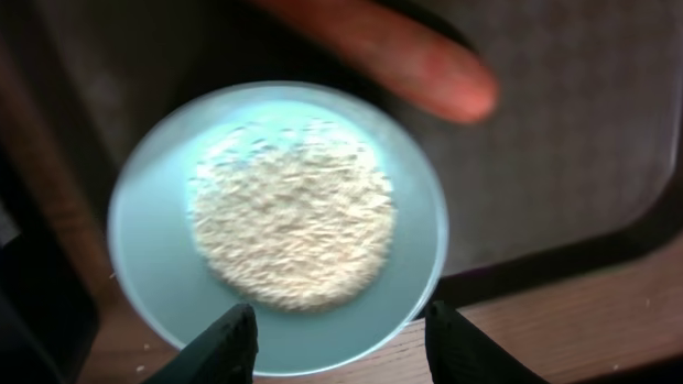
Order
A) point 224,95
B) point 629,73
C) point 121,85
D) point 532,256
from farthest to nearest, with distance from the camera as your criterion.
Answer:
point 532,256 > point 629,73 > point 121,85 > point 224,95

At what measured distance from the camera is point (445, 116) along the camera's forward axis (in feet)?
0.477

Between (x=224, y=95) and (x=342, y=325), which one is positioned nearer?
(x=224, y=95)

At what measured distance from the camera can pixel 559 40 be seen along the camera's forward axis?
0.160 meters

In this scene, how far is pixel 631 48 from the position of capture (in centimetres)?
16.5

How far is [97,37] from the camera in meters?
0.140

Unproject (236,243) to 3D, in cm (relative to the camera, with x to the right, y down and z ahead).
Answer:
(-4.8, 2.4, 16.4)

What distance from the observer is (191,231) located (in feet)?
0.531

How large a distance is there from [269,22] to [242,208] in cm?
8.0

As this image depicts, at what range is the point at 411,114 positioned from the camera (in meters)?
0.165

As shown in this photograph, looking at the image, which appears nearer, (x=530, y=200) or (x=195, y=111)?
(x=195, y=111)

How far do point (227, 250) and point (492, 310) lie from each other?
0.516 feet

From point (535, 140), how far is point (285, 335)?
0.152m

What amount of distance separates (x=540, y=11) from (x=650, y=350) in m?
0.239

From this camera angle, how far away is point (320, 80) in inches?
6.11

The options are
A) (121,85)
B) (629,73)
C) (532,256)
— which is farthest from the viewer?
(532,256)

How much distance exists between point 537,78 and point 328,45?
0.329 feet

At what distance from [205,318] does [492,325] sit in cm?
16.6

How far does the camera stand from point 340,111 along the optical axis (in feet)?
0.476

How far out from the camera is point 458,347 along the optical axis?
7.0 cm

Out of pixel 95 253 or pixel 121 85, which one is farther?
pixel 95 253

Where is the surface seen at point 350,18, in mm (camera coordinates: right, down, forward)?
(3, -62, 127)

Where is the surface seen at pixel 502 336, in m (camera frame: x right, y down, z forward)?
(0.100, 0.089, 0.220)
